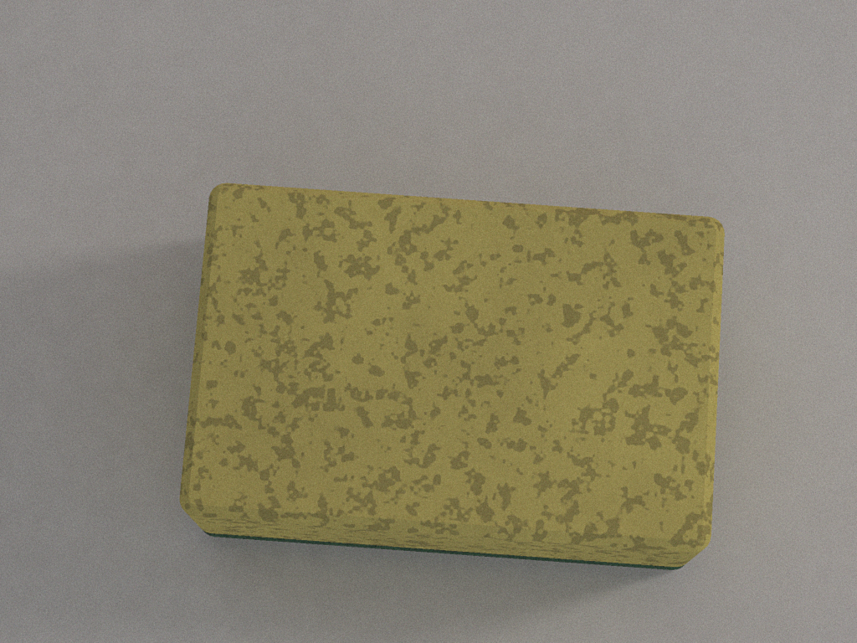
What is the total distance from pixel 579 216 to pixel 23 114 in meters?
0.131

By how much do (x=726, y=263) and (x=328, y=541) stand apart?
0.106 metres

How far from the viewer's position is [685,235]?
0.415m

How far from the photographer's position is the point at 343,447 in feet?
1.332

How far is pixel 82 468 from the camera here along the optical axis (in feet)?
1.461

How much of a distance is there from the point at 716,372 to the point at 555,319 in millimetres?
33

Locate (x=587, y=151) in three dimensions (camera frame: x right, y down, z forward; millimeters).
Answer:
(35, -37, 460)

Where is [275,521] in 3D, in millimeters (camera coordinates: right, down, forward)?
(-30, 39, 405)

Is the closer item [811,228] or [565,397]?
[565,397]

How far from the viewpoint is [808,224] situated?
0.456m

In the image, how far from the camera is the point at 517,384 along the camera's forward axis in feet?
1.340

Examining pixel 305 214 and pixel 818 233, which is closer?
pixel 305 214

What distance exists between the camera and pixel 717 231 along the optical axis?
0.415m

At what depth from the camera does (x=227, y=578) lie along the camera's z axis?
1.445ft

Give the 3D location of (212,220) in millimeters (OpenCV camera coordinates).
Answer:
(-43, -20, 416)

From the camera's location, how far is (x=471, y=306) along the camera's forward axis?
16.22 inches

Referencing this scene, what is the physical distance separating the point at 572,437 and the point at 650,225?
1.79 inches

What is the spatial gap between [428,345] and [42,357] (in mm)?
93

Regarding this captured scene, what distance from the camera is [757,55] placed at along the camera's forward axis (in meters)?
0.465

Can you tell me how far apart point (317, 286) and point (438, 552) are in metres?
0.066
